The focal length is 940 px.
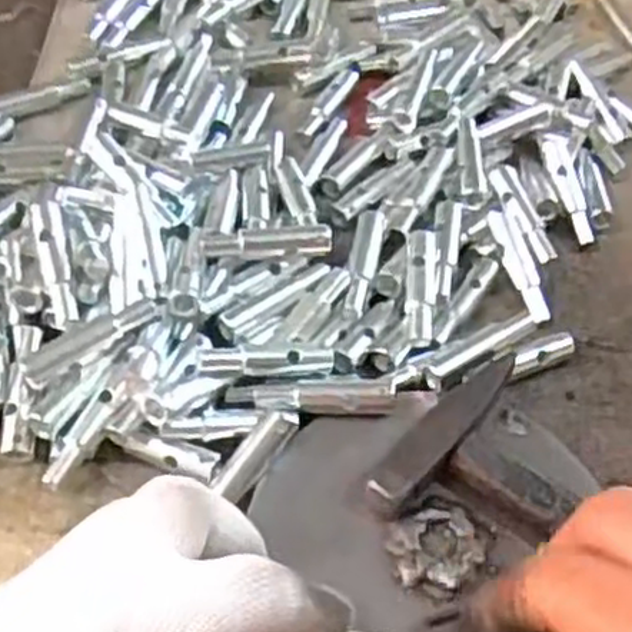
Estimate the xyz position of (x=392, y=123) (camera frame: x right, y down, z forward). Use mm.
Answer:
(37, -93, 455)

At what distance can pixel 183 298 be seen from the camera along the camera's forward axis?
0.356 metres

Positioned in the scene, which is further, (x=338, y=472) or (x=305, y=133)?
(x=305, y=133)

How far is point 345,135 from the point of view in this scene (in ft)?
1.490

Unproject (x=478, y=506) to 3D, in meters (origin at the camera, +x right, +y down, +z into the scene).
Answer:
(0.057, 0.067, 0.325)

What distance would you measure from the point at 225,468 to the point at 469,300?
0.416ft

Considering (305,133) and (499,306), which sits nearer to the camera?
(499,306)

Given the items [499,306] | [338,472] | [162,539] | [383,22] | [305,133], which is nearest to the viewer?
[162,539]

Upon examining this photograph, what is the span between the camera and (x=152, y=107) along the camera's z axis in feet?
1.483

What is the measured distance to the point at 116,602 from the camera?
0.820 ft

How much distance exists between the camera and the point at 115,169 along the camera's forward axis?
39.2 centimetres

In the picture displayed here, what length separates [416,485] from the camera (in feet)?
1.033

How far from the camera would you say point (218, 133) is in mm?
445

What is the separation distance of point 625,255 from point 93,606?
28.1 cm

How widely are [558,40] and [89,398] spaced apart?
309mm

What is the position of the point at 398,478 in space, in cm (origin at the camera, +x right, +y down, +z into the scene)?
(2.8, 5.5, 31.5)

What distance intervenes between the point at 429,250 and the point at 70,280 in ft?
0.462

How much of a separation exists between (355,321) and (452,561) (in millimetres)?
107

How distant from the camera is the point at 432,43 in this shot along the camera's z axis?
1.559 feet

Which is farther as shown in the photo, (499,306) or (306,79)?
(306,79)

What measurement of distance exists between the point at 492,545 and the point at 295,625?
0.284ft

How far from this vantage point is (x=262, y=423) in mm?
331

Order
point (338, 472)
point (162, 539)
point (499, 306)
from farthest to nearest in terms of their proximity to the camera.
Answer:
point (499, 306), point (338, 472), point (162, 539)
